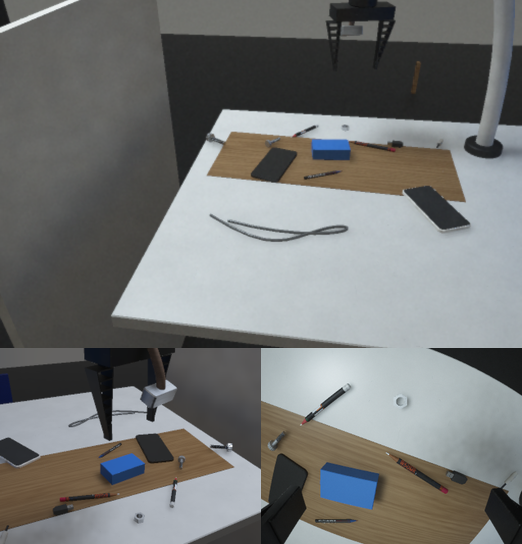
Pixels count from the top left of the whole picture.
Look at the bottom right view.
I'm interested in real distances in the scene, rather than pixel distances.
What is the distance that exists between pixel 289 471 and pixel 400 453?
0.21m

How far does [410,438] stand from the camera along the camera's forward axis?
0.26m

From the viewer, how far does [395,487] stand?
291mm

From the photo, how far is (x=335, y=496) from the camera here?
26.7 centimetres

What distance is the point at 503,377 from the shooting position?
3.455ft

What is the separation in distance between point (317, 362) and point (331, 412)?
85 mm

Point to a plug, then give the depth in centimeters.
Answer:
[456,477], 26.6 centimeters

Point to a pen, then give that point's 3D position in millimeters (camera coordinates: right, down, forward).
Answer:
[418,474], at (44, 45, 271)

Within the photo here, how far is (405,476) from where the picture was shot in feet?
0.93

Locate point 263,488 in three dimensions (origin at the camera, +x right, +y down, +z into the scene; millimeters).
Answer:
(-294, 97, 311)

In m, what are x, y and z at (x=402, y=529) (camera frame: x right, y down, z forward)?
(0.023, 0.168, 0.322)

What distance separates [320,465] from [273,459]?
0.11m

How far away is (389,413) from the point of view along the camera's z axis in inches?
9.98

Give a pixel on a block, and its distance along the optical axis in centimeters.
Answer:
(348, 485), 25.9 centimeters

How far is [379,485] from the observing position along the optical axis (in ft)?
0.95

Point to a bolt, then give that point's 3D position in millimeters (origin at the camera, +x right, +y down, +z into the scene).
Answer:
(274,444), at (-211, -4, 261)

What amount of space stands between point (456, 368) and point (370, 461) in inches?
7.79

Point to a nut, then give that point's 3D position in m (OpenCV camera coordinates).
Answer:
[400, 405], at (0.012, -0.057, 0.240)

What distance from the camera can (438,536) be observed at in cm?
32.7
